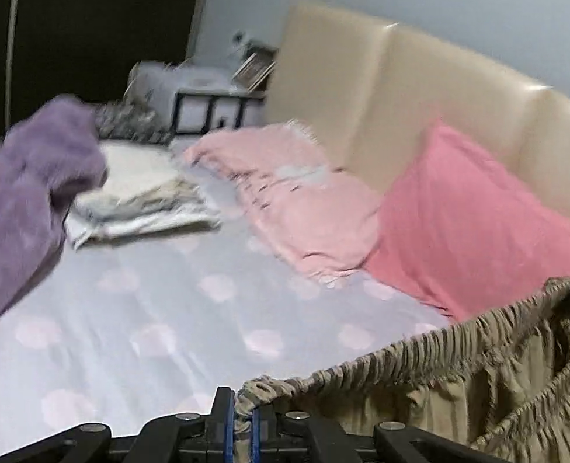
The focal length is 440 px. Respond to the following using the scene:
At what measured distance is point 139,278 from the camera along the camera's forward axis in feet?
2.38

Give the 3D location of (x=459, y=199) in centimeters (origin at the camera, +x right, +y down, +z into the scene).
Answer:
(36.7, -7.3, 85.6)

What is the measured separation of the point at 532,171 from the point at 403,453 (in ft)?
2.98

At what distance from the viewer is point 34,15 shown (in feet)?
5.16

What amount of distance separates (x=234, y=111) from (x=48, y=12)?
3.516 feet

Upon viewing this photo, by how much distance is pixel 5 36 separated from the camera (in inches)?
60.41

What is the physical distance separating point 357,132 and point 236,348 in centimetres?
78.9

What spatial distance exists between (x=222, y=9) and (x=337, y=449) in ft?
7.20

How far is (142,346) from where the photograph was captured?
0.60 metres

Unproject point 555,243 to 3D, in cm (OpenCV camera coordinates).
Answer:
(51.4, 0.8, 70.3)

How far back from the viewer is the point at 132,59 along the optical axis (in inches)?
78.78

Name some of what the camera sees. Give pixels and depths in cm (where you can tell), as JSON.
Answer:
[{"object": "bed", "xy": [137, 336], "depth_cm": 61.1}, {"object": "pink garment", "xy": [300, 201], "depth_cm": 98.0}, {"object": "cream headboard", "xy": [446, 79], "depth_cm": 95.5}, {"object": "elastic waistband", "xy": [446, 371]}, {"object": "pink pillow", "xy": [493, 230], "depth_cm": 79.9}, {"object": "purple fleece garment", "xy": [9, 230], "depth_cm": 61.6}]

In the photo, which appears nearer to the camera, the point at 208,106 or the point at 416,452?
the point at 416,452

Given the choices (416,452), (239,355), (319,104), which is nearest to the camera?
(416,452)

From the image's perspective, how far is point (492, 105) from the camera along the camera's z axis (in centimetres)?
86.6

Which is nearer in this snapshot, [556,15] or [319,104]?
[556,15]

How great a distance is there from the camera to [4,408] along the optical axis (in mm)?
430

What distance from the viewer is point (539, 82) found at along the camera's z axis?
2.551ft
